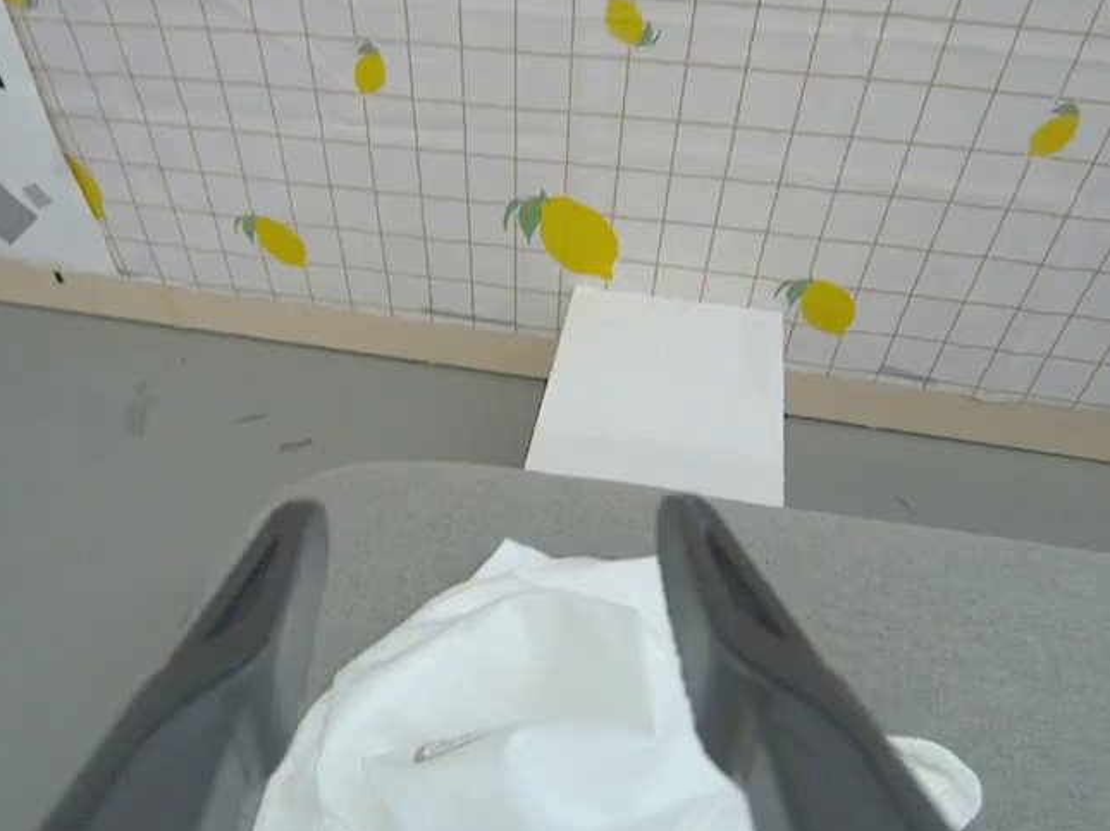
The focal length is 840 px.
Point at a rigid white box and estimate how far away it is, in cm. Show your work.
Pixel: (659, 394)
Opposite edges: (550, 375), (783, 410)
Size in pixels = sqrt((783 - 550)^2 + (410 - 375)^2) = 236 px
Real size: about 21.7 cm
Depth = focal length * real size / size in pixels = 840 * 21.7 / 236 = 77.2 cm
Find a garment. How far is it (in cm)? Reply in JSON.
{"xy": [513, 806], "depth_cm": 24.0}
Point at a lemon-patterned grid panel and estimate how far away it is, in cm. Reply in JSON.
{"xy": [739, 136], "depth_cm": 74.6}
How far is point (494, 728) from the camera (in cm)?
25.3
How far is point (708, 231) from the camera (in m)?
0.821
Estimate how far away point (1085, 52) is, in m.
0.630
